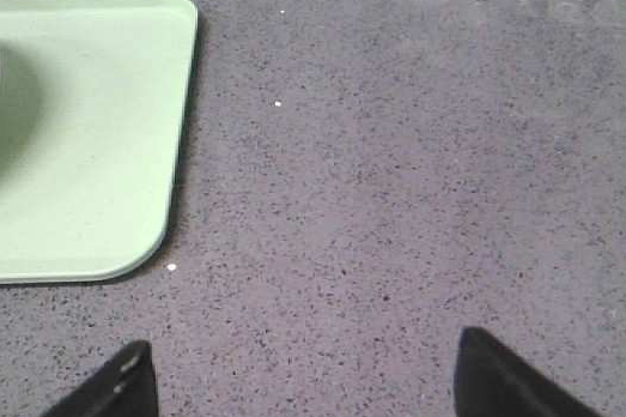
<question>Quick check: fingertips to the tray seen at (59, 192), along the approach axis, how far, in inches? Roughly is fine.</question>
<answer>9 inches forward.</answer>
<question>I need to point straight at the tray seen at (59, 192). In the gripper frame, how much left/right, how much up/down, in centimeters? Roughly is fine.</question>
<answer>It's 15 centimeters to the left and 4 centimeters down.</answer>
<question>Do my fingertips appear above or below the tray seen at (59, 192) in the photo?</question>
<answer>In the photo, the fingertips are below the tray seen at (59, 192).</answer>
